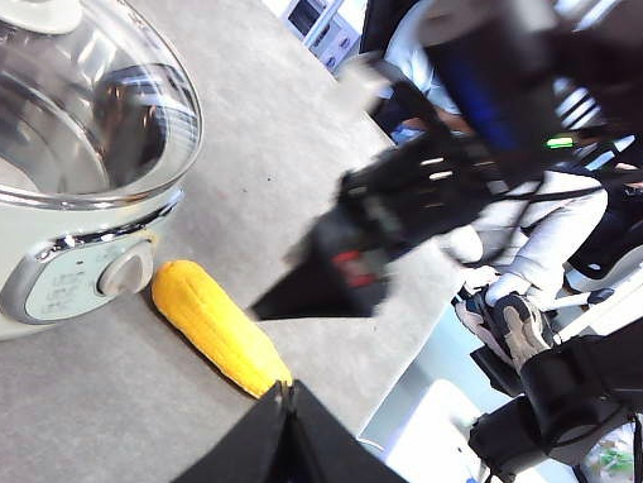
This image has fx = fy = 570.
What is the two-direction offset between the gripper axis and the lid at (27, 95)?
(A) left by 7 inches and up by 2 inches
(B) right by 7 inches and up by 2 inches
(C) left by 7 inches and down by 2 inches
(D) right by 7 inches and down by 2 inches
A

Estimate the left/right move needed to align the gripper with the corn at (216, 326).
(A) left by 2 inches
(B) right by 2 inches
A

What's the depth of the lid at (27, 95) in this frame?
(A) 23 inches
(B) 16 inches
B

